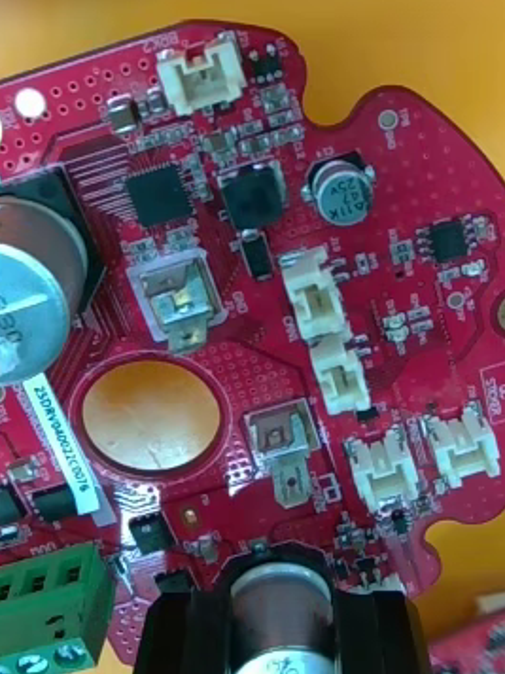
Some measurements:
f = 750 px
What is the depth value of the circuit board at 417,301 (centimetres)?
Approximately 13.2 centimetres
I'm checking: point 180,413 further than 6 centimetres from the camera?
Yes
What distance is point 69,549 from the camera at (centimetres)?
Approximately 14.4 centimetres
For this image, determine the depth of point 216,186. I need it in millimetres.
Approximately 118 millimetres
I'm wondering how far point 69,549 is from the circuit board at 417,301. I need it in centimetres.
Approximately 7.9 centimetres
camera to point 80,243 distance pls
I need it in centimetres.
Approximately 11.6 centimetres
